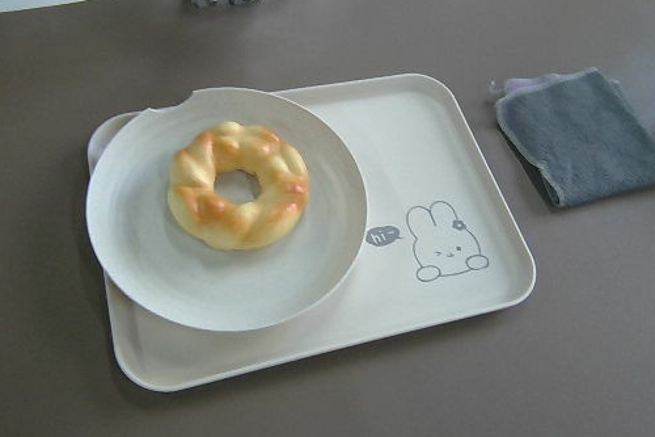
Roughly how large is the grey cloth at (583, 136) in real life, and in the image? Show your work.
Physical size: about 12.8 cm
Edge pixels: (542, 77), (622, 192)
Size in pixels = sqrt((622 - 542)^2 + (192 - 77)^2) = 140 px
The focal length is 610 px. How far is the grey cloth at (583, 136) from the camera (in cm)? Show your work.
Depth = focal length * physical size / size in pixels = 610 * 12.8 / 140 = 55.8 cm
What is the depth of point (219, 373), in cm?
39.8
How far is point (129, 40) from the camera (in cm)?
53.2
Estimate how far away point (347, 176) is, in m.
0.471
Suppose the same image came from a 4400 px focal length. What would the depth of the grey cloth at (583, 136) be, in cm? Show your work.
Depth = focal length * physical size / size in pixels = 4400 * 12.8 / 140 = 402.3 cm
